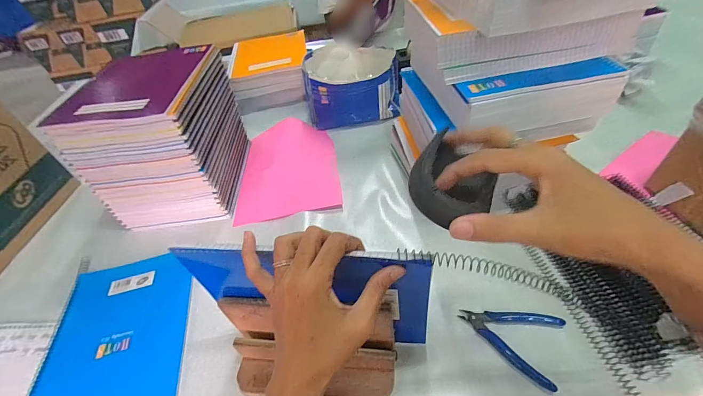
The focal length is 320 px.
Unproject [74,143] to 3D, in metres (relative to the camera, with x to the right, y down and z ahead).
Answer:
(-0.408, -0.081, 0.472)

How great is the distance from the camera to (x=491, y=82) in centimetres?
39.9

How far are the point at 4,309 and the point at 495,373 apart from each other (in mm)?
745

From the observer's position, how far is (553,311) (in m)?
0.419

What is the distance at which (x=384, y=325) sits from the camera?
372 millimetres

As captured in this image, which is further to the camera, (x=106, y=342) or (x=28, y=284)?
(x=28, y=284)

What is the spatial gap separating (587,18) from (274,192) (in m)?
0.538

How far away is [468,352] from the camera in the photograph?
406mm

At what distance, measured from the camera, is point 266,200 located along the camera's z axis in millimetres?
630

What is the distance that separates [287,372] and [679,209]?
23.87 inches

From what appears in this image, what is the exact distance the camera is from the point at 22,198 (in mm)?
596

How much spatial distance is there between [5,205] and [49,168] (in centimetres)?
9.8

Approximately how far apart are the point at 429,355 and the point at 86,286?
21.63 inches

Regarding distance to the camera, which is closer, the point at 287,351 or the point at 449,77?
the point at 287,351

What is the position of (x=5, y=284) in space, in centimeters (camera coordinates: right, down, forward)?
(-59.5, 14.9, 54.9)

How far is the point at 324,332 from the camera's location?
252 mm

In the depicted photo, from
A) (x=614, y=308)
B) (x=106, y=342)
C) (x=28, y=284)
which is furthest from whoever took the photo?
(x=28, y=284)

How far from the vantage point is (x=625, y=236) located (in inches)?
7.71

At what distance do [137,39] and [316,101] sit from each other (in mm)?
1334

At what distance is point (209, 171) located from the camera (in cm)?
54.8

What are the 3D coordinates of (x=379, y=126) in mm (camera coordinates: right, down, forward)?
(66, -167, 751)

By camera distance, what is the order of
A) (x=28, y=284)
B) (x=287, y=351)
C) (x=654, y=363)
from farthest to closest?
(x=28, y=284), (x=654, y=363), (x=287, y=351)

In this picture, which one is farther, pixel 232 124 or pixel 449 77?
pixel 232 124
